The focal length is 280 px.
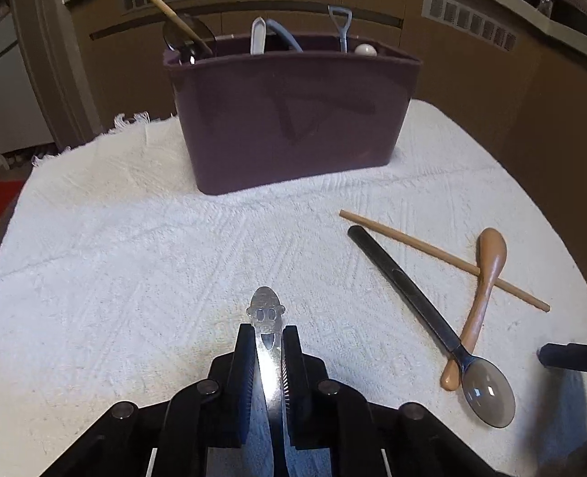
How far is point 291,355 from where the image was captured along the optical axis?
3.68 inches

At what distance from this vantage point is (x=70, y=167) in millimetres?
230

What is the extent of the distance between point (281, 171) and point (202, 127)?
72mm

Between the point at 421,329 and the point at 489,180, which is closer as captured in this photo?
the point at 421,329

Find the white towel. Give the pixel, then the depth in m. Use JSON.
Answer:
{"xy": [136, 271], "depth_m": 0.159}

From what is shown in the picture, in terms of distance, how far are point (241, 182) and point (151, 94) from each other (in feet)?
2.515

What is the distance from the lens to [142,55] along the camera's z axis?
0.604 m

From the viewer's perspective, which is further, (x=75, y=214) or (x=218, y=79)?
(x=75, y=214)

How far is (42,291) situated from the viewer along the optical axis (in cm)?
14.0

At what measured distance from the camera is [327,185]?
0.221m

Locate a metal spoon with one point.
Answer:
[267, 316]

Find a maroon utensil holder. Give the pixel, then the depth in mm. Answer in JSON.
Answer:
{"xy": [294, 126], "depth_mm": 183}

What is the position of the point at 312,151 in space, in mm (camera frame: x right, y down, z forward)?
(15, -67, 206)

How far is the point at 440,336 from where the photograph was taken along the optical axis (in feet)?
0.460

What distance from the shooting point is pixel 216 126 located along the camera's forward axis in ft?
0.532

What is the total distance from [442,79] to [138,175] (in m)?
0.741

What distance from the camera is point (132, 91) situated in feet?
2.288

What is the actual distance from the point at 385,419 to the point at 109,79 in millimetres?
1032

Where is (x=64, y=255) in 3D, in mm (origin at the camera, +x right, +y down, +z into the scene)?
(-174, 9, 161)

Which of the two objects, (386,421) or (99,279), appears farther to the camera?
(99,279)
